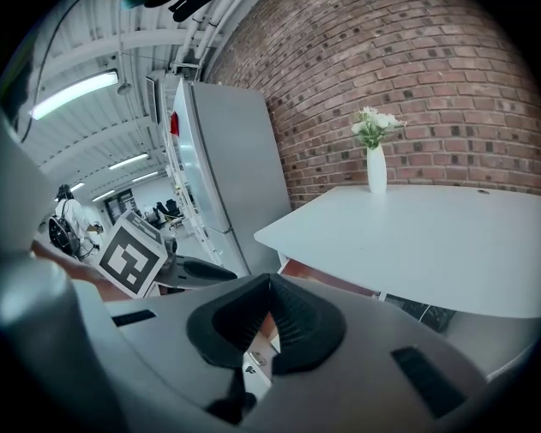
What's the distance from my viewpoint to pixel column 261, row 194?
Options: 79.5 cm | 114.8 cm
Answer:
79.5 cm
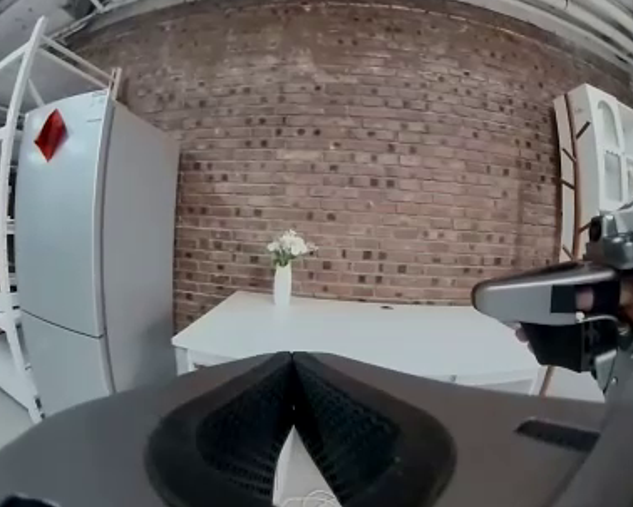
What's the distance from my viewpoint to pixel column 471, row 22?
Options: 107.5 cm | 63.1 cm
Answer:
107.5 cm
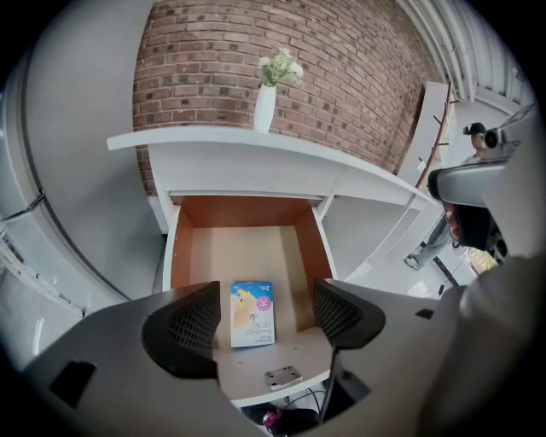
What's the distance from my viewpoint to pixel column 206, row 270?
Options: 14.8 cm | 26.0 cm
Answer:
26.0 cm
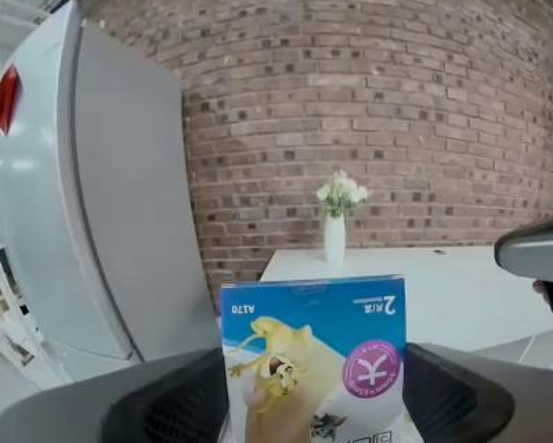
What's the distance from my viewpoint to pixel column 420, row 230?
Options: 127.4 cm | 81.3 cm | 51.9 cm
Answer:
81.3 cm
